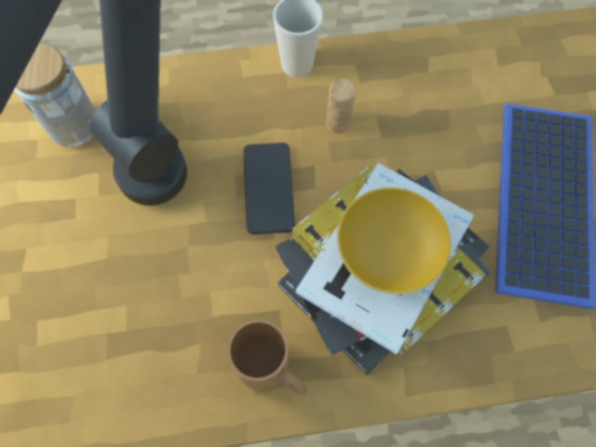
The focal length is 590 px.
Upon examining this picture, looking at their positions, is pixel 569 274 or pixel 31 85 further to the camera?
pixel 569 274

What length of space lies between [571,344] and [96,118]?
26.78 inches

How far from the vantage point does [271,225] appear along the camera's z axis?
2.708 ft

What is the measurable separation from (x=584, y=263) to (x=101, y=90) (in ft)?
2.474

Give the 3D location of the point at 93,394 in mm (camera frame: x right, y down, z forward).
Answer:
(-260, 217, 746)

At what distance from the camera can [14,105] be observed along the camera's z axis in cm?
90.5

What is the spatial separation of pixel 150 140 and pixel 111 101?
0.064 m

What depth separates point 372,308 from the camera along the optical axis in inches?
28.04

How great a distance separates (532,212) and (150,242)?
21.27 inches

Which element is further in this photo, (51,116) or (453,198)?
(453,198)

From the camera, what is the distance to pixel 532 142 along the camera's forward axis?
34.30 inches

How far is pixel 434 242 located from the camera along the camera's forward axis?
2.384 ft

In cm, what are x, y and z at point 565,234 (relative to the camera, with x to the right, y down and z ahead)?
(37.2, 1.5, 81.6)

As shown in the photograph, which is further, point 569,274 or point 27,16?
point 569,274

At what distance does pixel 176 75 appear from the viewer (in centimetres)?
92.8

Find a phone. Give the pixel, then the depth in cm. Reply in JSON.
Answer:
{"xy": [268, 188], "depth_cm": 84.7}

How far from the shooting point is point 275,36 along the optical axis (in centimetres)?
201.1

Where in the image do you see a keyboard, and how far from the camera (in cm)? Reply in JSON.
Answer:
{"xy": [546, 208], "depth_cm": 83.0}

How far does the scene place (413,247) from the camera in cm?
73.8
